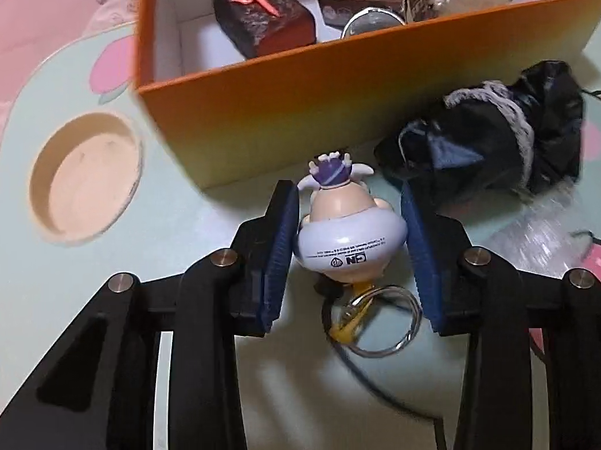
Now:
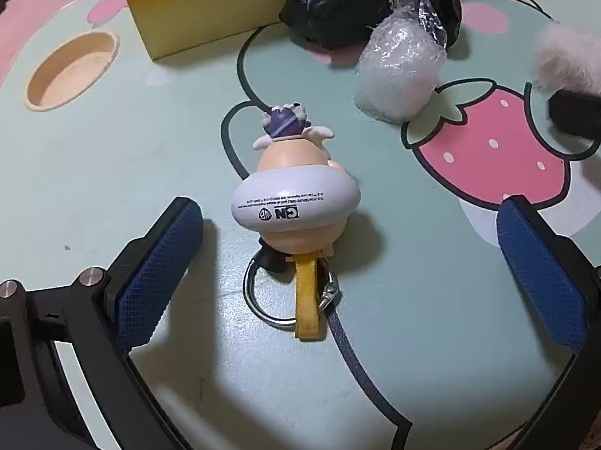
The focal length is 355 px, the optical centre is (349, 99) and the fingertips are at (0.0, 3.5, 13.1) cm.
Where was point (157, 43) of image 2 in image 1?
[205, 177]
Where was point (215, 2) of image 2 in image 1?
[284, 134]
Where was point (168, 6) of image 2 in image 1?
[221, 142]
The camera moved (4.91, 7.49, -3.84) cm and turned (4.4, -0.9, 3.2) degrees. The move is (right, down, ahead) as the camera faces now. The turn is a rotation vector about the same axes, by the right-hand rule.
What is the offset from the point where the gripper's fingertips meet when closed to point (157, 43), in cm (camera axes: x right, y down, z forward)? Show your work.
Match in image 1: (205, 177)
Lens distortion: too large to triangulate
Estimated depth ≈ 16.9 cm
Right of the camera ≈ -10.3 cm
Down from the camera ≈ -3.0 cm
From the fingertips = (right, down, depth) - fingertips = (-10.3, -3.0, 16.9) - (0.0, 3.5, 13.1) = (-10.3, -6.5, 3.8) cm
Between the fingers? no
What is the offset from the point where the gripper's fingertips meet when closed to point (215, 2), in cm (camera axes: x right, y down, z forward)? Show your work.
Match in image 1: (284, 134)
Lens distortion: large, but it has little effect on this depth
Corrected for the turn = (284, 134) rotated by (-4.4, 0.9, -3.2) degrees = (292, 165)
Parallax in y = 165 - 2 = 163 px
Pixels from centre = 165 - 99 = 66 px
Depth = (focal length · move down - pixels from centre · move ahead) / parallax = (355 · 7.49 - 66 · (-3.84)) / 163 = (2658.95 - (-253.44)) / 163 = 2912.39 / 163 = 17.9 cm
Right of the camera ≈ -7.3 cm
Down from the camera ≈ -5.3 cm
From the fingertips = (right, down, depth) - fingertips = (-7.3, -5.3, 17.9) - (0.0, 3.5, 13.1) = (-7.3, -8.8, 4.8) cm
Between the fingers? no
